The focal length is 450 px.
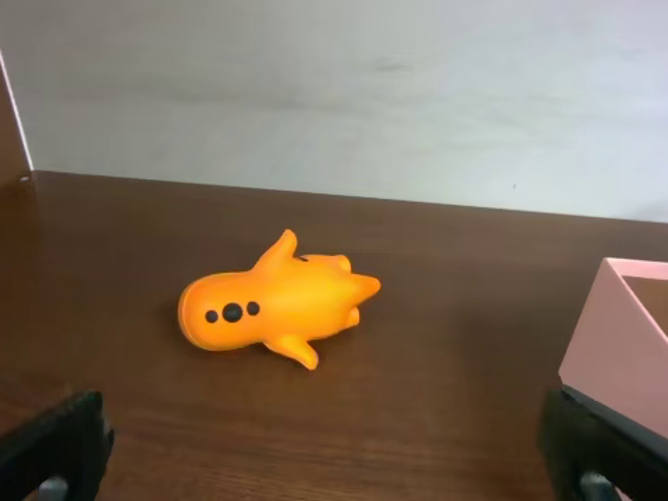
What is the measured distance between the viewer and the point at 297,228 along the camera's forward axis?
1.763ft

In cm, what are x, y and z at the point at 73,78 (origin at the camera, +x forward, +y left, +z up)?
(60.6, 35.5, 23.4)

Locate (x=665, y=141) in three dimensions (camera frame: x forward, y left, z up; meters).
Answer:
(0.537, -0.395, 0.130)

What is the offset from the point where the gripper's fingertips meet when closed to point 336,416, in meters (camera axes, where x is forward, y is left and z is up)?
(0.203, -0.003, -0.076)

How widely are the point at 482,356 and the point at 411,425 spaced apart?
0.307 feet

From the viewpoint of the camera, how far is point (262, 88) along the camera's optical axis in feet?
1.877

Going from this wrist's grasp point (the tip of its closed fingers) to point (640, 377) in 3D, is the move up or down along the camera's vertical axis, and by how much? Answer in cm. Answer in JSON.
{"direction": "down", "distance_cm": 3.3}

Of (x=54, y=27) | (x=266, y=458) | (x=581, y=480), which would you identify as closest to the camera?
(x=581, y=480)

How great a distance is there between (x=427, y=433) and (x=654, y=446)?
0.239m

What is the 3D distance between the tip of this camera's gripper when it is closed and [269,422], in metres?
0.215

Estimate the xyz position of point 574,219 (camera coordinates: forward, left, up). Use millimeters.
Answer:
(589, -313, 41)

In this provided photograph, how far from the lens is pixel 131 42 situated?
1.874 ft

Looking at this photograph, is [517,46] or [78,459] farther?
[517,46]

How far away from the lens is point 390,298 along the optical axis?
42.0cm

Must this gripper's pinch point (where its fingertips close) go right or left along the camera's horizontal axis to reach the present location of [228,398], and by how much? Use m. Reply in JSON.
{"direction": "left", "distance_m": 0.070}

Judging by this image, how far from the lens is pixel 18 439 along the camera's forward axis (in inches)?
2.75

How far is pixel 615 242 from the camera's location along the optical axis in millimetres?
533

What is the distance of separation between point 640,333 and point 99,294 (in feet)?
1.357

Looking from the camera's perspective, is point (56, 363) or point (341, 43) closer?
point (56, 363)

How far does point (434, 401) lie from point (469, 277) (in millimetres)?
175

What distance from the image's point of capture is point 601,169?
56.4 centimetres

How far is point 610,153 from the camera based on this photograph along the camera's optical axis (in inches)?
21.77

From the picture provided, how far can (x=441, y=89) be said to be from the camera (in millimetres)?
543

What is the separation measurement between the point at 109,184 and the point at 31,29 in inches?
8.61

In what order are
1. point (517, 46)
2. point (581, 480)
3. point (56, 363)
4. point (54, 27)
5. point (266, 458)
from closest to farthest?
point (581, 480), point (266, 458), point (56, 363), point (517, 46), point (54, 27)

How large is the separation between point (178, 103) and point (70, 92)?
0.526 feet

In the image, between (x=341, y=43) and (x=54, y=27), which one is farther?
(x=54, y=27)
